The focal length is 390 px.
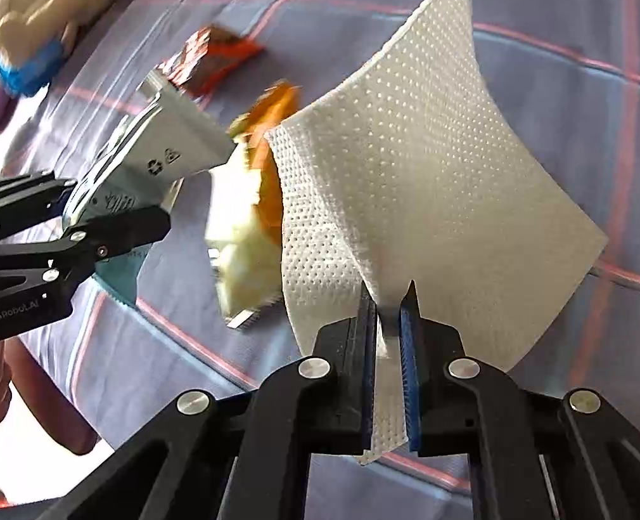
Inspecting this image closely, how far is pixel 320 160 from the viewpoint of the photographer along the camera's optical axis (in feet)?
0.32

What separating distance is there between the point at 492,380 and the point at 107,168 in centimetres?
17.3

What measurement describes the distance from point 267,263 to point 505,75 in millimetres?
212

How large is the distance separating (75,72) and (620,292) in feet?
2.20

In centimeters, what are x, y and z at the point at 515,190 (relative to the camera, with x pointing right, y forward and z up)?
(7.2, 13.0, 2.4)

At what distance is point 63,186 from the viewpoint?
0.18 m

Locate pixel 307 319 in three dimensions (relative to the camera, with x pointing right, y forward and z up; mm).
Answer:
(-5, 150, -23)

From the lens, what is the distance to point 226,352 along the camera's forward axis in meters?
0.25

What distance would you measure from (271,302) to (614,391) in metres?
0.21

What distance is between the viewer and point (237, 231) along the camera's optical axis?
218 millimetres

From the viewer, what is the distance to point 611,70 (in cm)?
20.9

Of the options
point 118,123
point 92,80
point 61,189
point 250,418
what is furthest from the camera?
point 92,80

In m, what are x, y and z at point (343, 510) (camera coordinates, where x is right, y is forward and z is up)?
(0.007, 0.200, -0.152)

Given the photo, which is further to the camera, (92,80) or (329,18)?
(92,80)

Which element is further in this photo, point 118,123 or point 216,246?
point 118,123

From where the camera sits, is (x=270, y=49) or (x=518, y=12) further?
(x=270, y=49)

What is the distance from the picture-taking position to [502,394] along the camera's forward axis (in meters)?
0.07

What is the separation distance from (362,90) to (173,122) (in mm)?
106

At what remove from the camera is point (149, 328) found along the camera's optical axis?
0.894 feet

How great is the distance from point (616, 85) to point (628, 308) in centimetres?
16.9

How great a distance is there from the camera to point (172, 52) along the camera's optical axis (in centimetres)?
36.1

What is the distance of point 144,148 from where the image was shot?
0.519ft

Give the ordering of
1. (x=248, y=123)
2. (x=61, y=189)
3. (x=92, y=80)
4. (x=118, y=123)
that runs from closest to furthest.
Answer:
(x=61, y=189)
(x=248, y=123)
(x=118, y=123)
(x=92, y=80)
